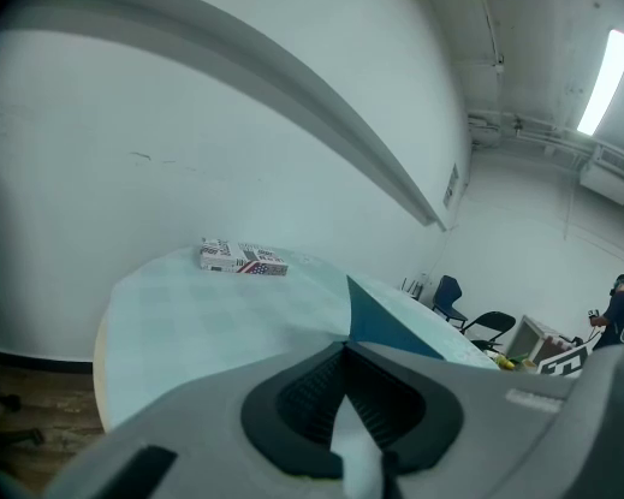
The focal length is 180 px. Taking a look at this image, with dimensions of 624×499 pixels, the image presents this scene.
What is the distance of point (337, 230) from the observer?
113.9cm

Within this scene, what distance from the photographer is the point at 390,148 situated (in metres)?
0.94

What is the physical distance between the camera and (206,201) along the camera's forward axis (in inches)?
25.76

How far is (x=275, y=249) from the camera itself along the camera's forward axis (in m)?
0.88

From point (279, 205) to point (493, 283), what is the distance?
2959mm

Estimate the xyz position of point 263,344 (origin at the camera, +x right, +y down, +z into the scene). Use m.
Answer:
(-0.081, 0.153, 0.273)

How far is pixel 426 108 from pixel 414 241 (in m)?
1.44

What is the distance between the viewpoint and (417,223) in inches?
74.66

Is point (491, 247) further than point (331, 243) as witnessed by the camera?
Yes

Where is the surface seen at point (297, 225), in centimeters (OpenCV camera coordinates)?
(-7.6, -12.6, 95.1)

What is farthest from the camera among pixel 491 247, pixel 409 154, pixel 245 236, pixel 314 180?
pixel 491 247

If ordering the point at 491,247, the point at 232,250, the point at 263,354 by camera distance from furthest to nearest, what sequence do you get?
the point at 491,247 > the point at 232,250 > the point at 263,354

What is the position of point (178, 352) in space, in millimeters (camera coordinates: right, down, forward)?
(-181, 134, 197)

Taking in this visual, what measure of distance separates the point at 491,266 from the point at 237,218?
10.170 ft

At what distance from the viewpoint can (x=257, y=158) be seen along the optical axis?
2.330ft

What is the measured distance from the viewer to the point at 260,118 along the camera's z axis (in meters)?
0.65

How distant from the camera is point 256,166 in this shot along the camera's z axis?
2.368ft

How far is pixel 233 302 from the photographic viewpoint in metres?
0.36

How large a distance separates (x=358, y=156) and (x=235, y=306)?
1.06m

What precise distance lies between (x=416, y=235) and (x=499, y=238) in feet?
4.68

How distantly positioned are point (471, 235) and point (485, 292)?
89.9 centimetres

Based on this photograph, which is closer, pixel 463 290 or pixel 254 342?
pixel 254 342
